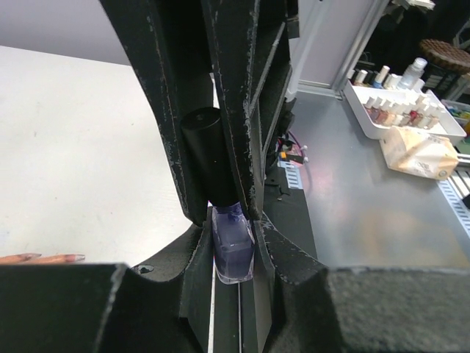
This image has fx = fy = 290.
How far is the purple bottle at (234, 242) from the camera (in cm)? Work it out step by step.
Real span ≈ 1.4 cm
Opposite edges: (214, 245), (254, 241)
Apparent span = √((254 - 214)² + (245 - 241)²) = 40 px
Distance = focal length × real span / apparent span = 290 × 1.4 / 40 = 10.2 cm
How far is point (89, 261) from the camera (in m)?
0.41
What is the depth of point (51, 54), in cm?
69.7
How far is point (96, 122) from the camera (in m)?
0.58
